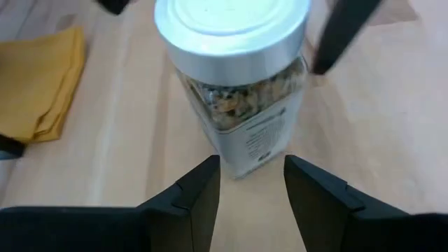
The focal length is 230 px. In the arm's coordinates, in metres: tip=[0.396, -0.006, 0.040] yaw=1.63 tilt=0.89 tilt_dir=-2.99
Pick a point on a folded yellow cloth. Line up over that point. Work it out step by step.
Folded yellow cloth: pixel (42, 83)
Going straight down, the gripper lands at: (247, 167)
Offset right in the image ~ -0.176 m
Offset up in the image ~ 0.096 m
Image right, in the arm's axes = (cos(yaw), sin(yaw)) = (cos(1.63), sin(1.63)) = (-0.059, 0.998)
Image up, in the arm's axes = (-sin(yaw), cos(yaw)) = (-0.998, -0.059)
Move = offset right * image right + offset up * image up = -0.176 * (-0.059, 0.998) + 0.096 * (-0.998, -0.059) = (-0.085, -0.181) m
Goal = tip + move = (0.396, -0.006) + (-0.085, -0.181) = (0.311, -0.187) m
Length of the move = sqrt((-0.085)**2 + (-0.181)**2) = 0.200 m
Lined up before moving (within 0.02 m)? 0.200 >= 0.02, so no
